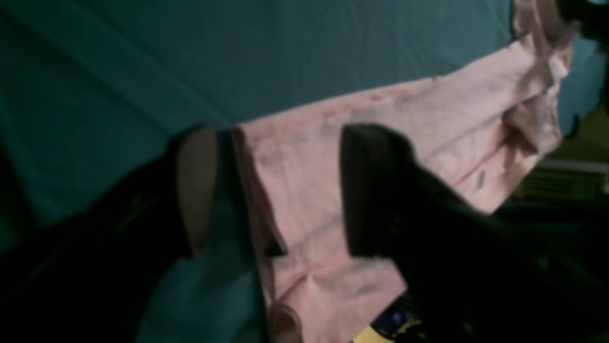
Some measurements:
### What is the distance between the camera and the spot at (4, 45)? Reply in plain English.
In camera coordinates, the spot at (4, 45) has a depth of 12.0cm.

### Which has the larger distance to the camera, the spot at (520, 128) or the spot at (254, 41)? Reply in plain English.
Between the spot at (520, 128) and the spot at (254, 41), the one lying at greater depth is the spot at (520, 128).

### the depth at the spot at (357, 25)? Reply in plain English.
Along the camera's viewing axis, the spot at (357, 25) is 25.4cm out.

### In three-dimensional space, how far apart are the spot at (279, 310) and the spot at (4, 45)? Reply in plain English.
The distance separating the spot at (279, 310) and the spot at (4, 45) is roughly 20.8cm.

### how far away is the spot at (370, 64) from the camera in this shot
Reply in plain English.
Measured from the camera, the spot at (370, 64) is 26.8cm away.

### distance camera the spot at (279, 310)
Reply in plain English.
The camera sees the spot at (279, 310) at a depth of 22.1cm.

